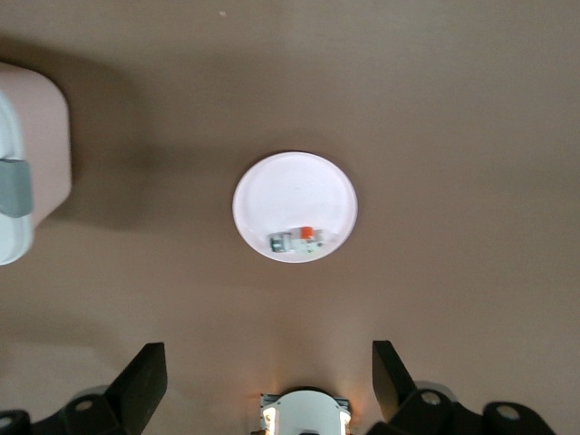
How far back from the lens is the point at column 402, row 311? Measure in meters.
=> 0.635 meters
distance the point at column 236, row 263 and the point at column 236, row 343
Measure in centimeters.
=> 18.6 centimeters
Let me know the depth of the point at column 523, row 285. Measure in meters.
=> 0.604 meters
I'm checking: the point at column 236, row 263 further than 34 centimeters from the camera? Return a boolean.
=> True
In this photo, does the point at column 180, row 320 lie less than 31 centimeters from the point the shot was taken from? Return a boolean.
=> False
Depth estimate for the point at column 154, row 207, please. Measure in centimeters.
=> 55.2 centimeters
